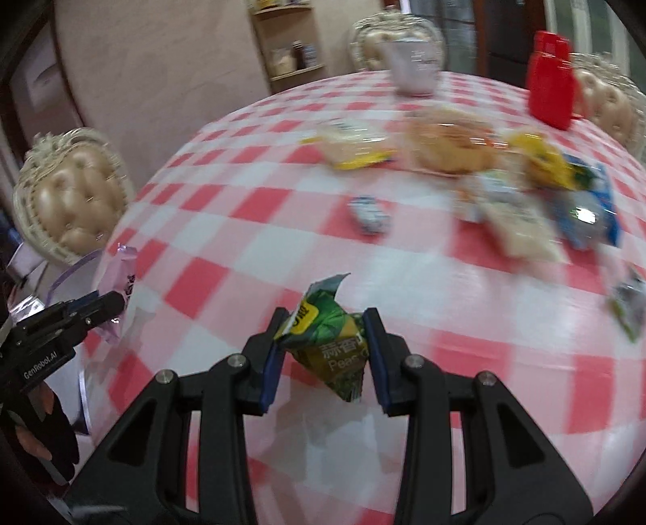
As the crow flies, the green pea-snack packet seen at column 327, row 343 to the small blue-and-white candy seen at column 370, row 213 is 12.7 cm.
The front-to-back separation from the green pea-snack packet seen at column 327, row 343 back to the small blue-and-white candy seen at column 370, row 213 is 10.2 cm.
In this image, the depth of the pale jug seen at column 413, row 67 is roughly 38.5 cm.
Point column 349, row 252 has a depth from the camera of 19.2 cm.
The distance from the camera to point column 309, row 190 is 25.8 cm.
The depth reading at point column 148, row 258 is 23.9 cm.
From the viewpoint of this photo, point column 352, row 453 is 9.8 cm away.
